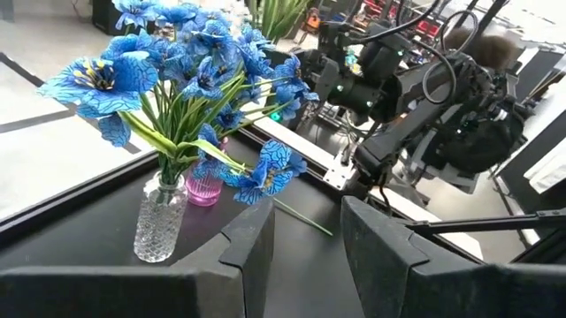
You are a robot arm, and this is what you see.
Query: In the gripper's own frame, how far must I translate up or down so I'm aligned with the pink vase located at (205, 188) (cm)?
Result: down: 16.0 centimetres
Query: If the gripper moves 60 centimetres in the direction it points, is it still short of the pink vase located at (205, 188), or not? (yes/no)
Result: no
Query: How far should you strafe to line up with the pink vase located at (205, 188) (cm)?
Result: left: 15.0 centimetres
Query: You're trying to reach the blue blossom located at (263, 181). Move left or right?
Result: left
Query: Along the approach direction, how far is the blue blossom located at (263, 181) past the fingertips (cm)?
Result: about 1.8 centimetres
